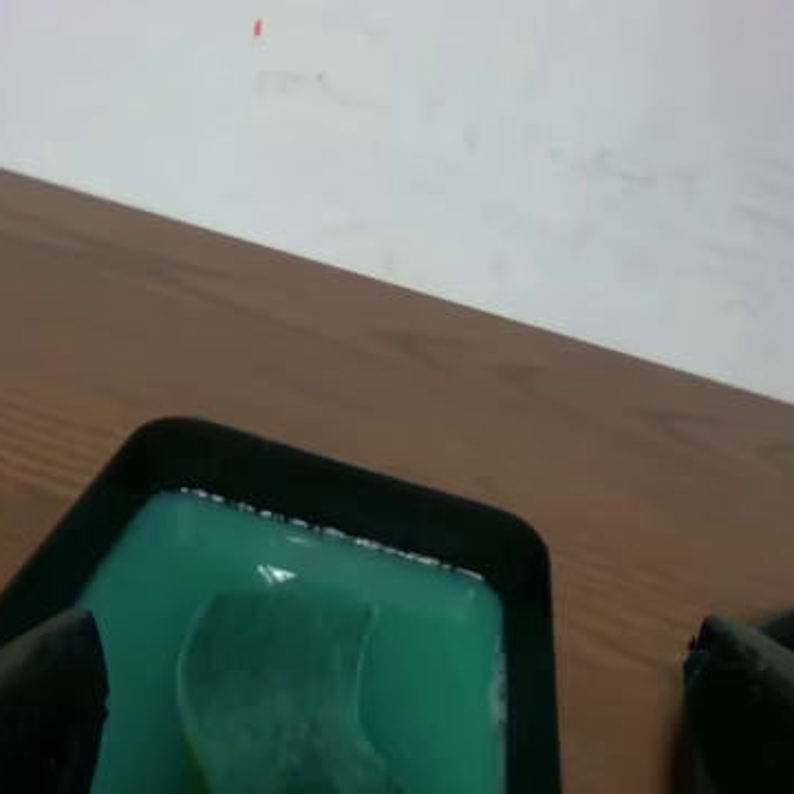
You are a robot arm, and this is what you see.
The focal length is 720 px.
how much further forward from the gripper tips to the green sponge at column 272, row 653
11.9 cm
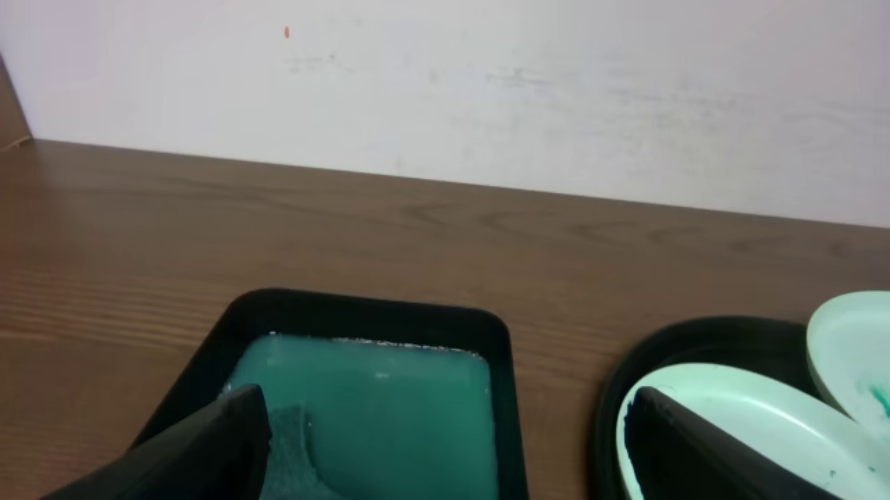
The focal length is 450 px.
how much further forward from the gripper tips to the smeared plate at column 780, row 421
14.6 cm
